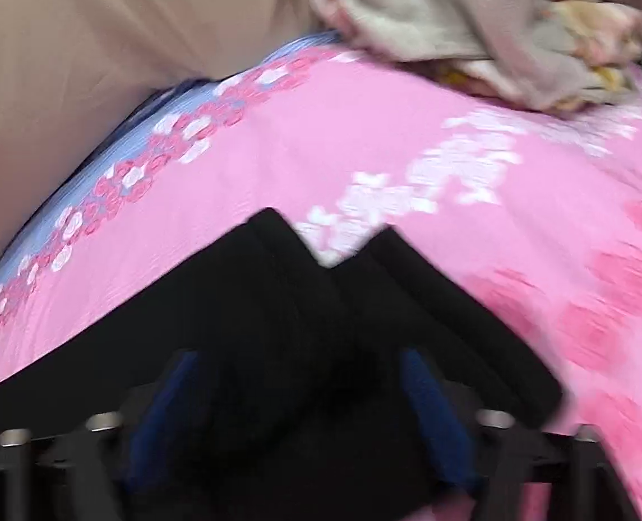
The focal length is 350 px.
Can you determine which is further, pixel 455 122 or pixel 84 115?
pixel 84 115

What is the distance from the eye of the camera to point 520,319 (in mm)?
113

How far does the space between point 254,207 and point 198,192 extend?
0.067 metres

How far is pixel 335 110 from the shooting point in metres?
0.247

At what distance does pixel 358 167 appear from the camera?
197 mm

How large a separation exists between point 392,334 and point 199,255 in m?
0.120

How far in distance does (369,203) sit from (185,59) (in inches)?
12.72

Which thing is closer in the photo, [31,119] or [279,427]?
[279,427]

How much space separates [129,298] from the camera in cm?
18.8

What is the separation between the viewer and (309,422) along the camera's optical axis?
111 millimetres

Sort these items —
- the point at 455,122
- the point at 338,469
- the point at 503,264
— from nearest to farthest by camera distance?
1. the point at 338,469
2. the point at 503,264
3. the point at 455,122

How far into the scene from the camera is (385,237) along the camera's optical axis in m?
0.155

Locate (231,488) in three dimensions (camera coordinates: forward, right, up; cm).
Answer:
(9.8, -3.0, -7.9)

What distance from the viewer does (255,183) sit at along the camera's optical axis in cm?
22.6

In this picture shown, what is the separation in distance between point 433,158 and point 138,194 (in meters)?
0.265

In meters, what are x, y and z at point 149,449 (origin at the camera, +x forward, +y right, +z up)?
(0.064, -0.039, -0.044)

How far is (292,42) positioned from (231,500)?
441 mm

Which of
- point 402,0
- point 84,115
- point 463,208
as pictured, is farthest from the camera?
point 84,115

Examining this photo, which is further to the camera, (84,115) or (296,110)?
(84,115)

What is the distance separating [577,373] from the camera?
90 mm

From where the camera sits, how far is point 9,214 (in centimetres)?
34.1

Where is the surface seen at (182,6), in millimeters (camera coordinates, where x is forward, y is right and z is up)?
(278, -145, 278)

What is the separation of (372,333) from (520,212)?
8.9cm
